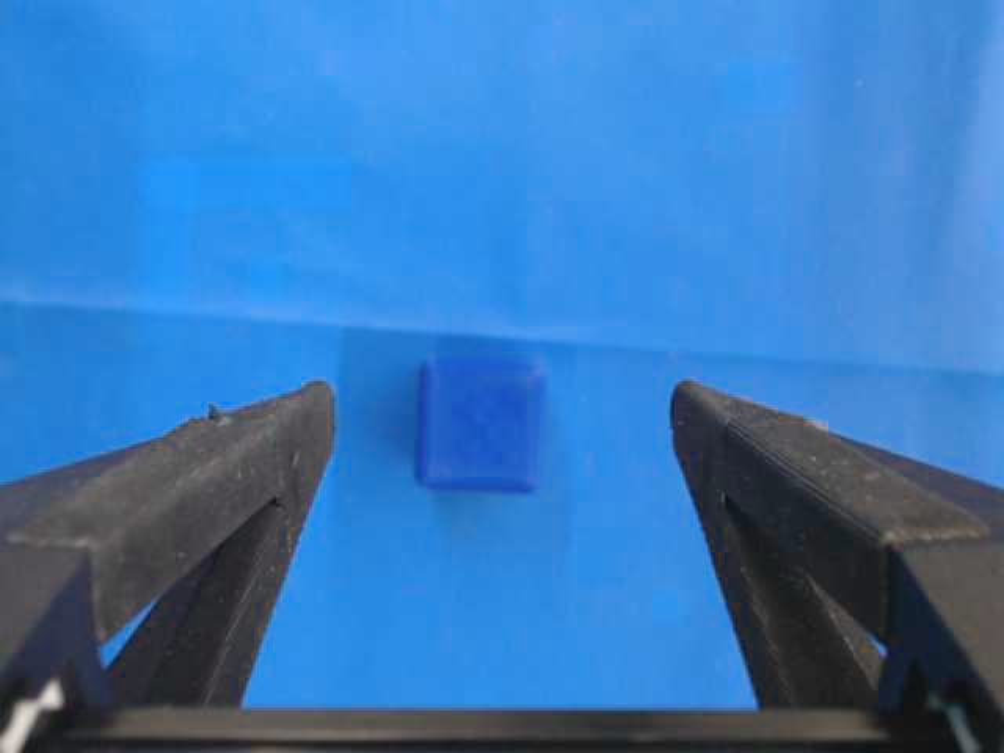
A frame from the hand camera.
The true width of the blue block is 4 centimetres.
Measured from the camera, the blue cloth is 34 centimetres away.
